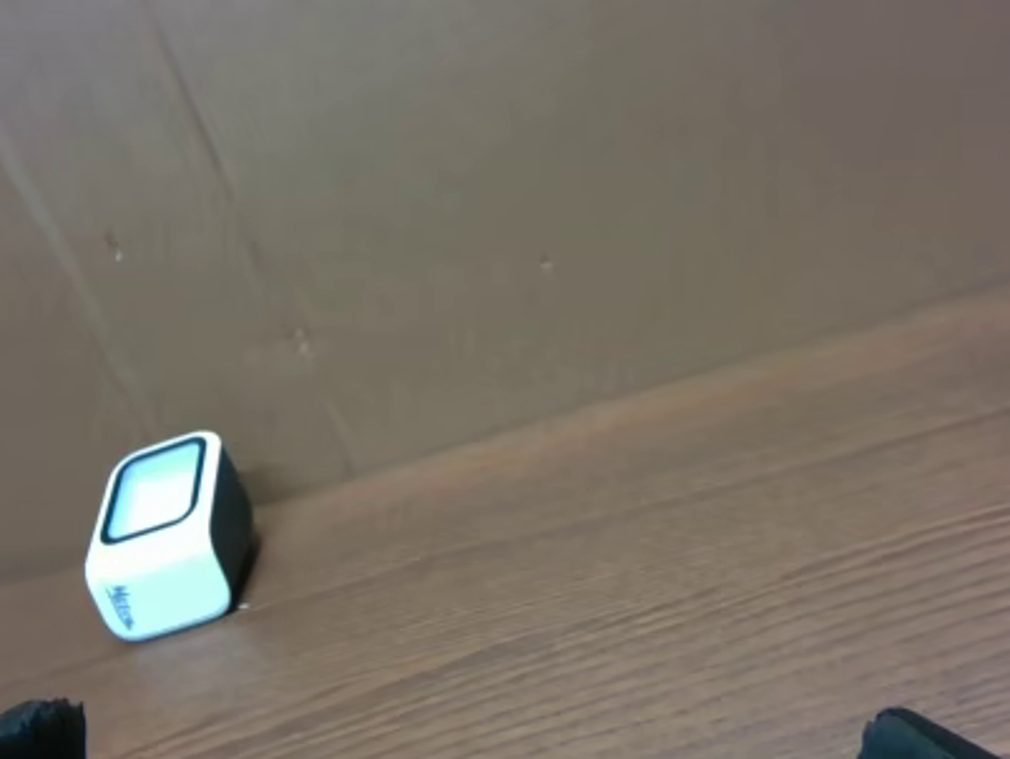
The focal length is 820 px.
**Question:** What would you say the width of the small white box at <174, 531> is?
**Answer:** Roughly 0.112 m

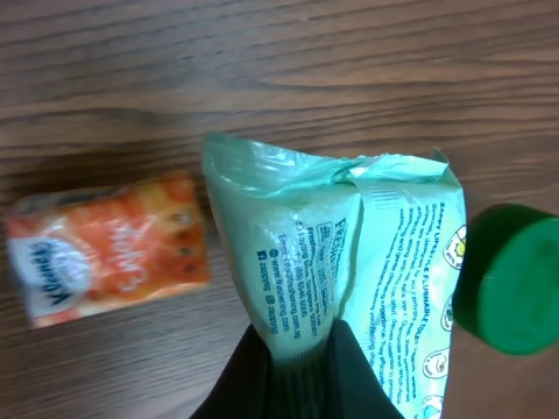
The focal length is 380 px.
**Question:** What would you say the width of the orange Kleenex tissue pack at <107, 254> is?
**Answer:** Roughly 0.051 m

